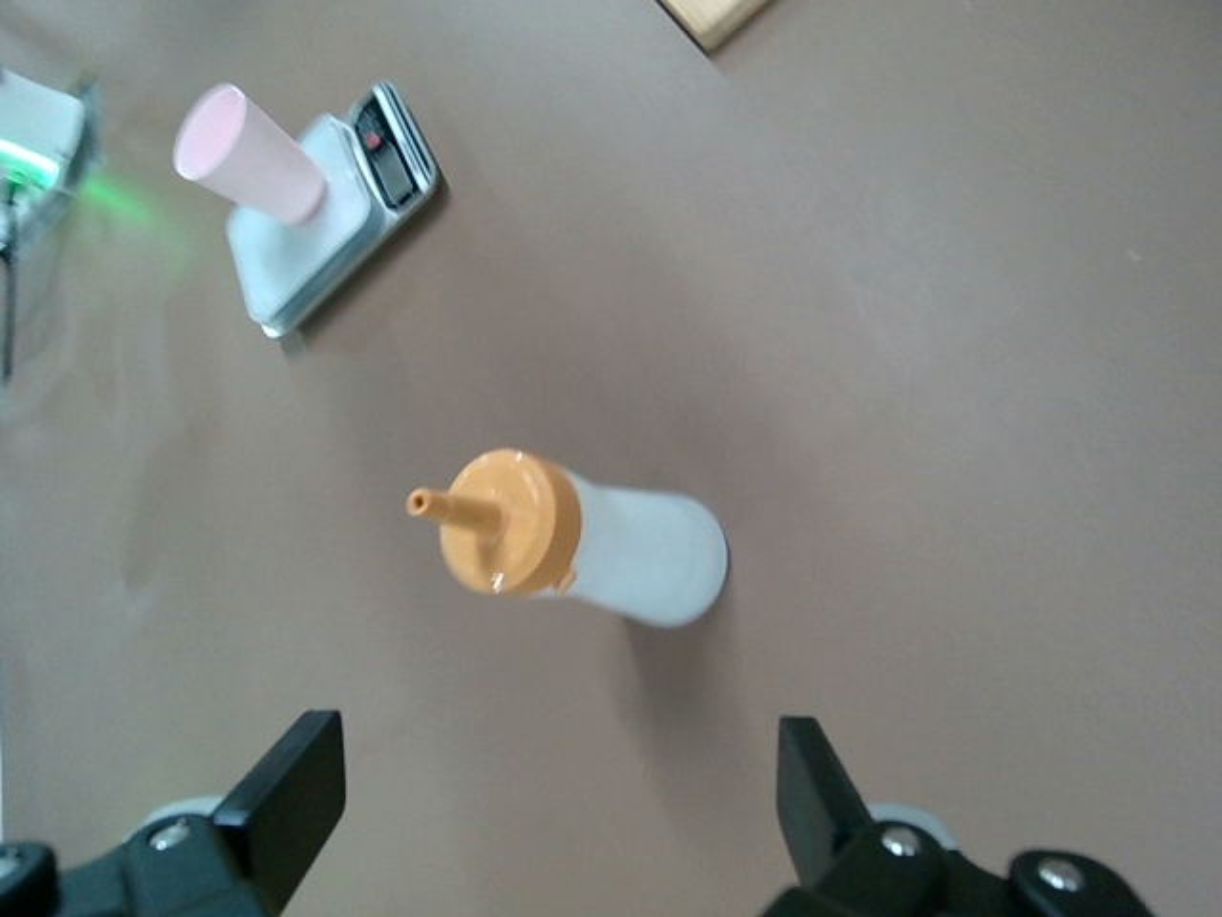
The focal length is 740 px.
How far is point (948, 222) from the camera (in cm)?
37.5
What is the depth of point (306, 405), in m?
0.596
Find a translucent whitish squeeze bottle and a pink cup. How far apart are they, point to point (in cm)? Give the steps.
Translucent whitish squeeze bottle: pixel (527, 526), depth ≈ 25.8 cm
Pink cup: pixel (231, 148), depth ≈ 51.8 cm
Difference across the image ≈ 34.3 cm
Depth difference = 51.8 − 25.8 = 26.0 cm
Total distance = √(difference across the image² + depth difference²) = √(34.3² + 26.0²) = 43.0 cm
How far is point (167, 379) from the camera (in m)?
0.714
